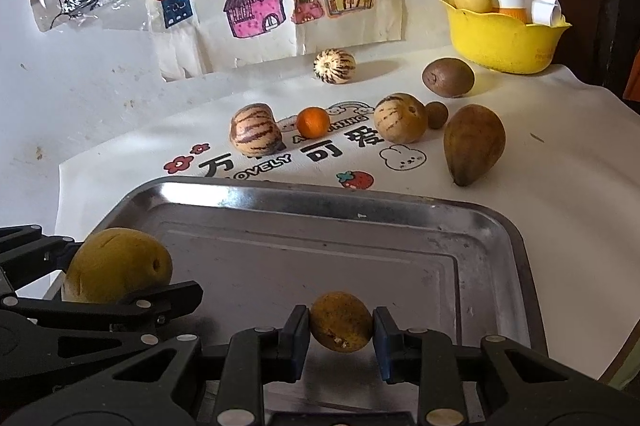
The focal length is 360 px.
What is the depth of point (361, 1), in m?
0.44
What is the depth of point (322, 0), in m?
0.41
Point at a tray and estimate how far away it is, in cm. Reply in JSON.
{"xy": [264, 247], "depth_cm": 24.1}
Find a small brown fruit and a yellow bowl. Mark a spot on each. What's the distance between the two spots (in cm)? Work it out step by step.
Small brown fruit: at (340, 320), depth ≈ 13.3 cm
Yellow bowl: at (494, 41), depth ≈ 41.4 cm
Difference in the image plane ≈ 36.8 cm
Depth difference = 41.4 − 13.3 = 28.1 cm
Total distance = √(difference in the image plane² + depth difference²) = √(36.8² + 28.1²) = 46.3 cm
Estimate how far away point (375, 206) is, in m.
0.25
